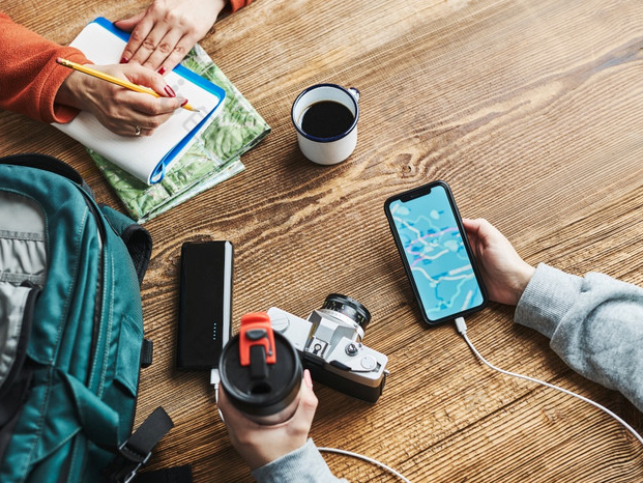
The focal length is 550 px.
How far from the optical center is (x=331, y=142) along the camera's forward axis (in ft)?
2.64

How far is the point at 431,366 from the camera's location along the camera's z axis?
78 cm

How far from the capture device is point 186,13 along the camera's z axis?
900mm

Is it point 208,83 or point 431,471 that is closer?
point 431,471

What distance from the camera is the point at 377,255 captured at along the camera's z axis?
0.84m

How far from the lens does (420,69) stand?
913 mm

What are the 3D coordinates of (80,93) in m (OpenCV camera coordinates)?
(-0.38, -0.23, 0.85)

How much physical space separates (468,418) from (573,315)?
0.66 ft

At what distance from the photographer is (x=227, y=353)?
23.2 inches

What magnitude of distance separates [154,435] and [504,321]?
51 centimetres

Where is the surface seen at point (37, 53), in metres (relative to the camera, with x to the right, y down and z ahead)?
(-0.45, -0.30, 0.86)

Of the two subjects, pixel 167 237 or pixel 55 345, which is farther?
pixel 167 237

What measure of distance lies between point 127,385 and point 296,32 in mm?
627

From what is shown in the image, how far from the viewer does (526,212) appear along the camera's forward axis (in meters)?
0.85

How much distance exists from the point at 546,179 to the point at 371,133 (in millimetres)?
286

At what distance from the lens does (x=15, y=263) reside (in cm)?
64

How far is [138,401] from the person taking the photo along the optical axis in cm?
77

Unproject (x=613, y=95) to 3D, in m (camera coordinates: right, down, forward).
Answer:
(0.48, -0.24, 0.90)

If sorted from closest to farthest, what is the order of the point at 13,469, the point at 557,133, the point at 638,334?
1. the point at 13,469
2. the point at 638,334
3. the point at 557,133

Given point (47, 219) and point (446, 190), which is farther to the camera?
point (446, 190)

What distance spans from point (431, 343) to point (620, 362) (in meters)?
0.25

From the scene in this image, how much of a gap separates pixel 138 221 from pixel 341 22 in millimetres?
480

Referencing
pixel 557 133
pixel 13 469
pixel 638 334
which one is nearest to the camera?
pixel 13 469
